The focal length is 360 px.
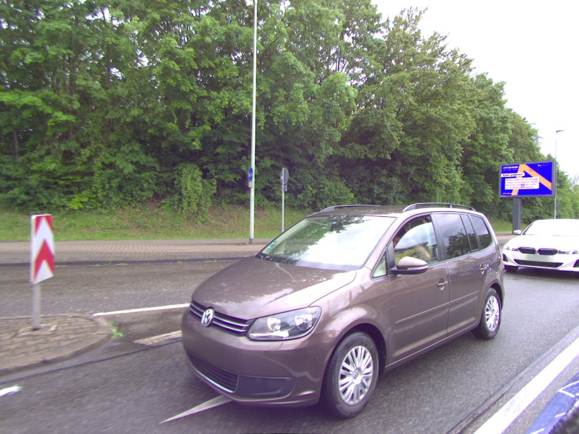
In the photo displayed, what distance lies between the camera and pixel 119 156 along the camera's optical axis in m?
17.0

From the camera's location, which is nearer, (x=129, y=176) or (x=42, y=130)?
(x=42, y=130)

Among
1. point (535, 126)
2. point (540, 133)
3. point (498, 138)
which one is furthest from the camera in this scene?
point (540, 133)

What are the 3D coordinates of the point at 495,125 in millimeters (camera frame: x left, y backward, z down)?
(-18348, -32341, -7838)

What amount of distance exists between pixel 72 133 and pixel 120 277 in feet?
38.1

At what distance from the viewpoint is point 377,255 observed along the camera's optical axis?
4.60m

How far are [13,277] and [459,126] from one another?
2468 centimetres

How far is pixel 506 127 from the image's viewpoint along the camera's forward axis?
110 ft

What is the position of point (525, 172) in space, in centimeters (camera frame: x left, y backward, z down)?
(-1925, -2969, -351)

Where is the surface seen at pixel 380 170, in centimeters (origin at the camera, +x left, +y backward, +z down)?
(-642, -2564, -316)

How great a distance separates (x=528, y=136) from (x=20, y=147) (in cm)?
4394

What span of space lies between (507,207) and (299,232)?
4505 centimetres

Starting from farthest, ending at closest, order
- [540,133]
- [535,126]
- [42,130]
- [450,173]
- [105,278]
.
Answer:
[540,133] > [535,126] > [450,173] > [42,130] > [105,278]

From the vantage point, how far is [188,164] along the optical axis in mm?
18515

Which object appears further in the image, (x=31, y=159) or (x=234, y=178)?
(x=234, y=178)

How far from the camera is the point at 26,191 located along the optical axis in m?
16.3

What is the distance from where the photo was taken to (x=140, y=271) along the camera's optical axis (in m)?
8.76

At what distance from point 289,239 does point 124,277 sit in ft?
17.6

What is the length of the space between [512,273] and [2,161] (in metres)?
20.0

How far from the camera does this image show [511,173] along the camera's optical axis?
30457 millimetres

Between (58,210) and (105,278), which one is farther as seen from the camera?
(58,210)

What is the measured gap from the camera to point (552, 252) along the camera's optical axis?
29.7 feet

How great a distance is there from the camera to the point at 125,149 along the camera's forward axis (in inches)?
673
